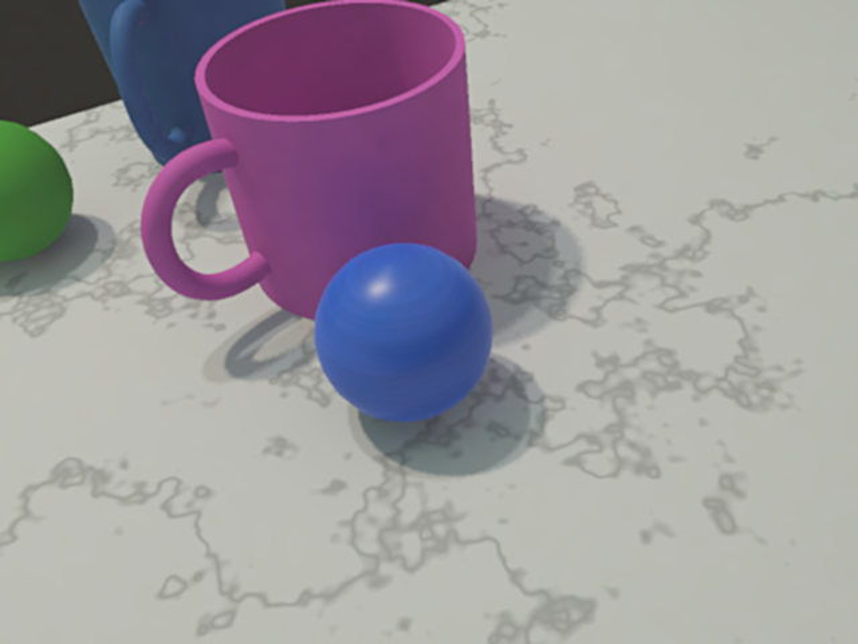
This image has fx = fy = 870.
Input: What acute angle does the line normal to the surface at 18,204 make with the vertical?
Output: 78 degrees
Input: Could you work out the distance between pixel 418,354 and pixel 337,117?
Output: 7.9 cm
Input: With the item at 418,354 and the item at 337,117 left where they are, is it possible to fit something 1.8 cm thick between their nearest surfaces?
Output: no
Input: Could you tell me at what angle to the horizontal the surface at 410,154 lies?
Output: 90 degrees
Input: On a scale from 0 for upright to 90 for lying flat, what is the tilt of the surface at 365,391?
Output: 1 degree
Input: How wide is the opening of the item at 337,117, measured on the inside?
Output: 8.8 cm
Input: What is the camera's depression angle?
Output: 41 degrees
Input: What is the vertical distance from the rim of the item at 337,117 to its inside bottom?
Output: 7.9 cm
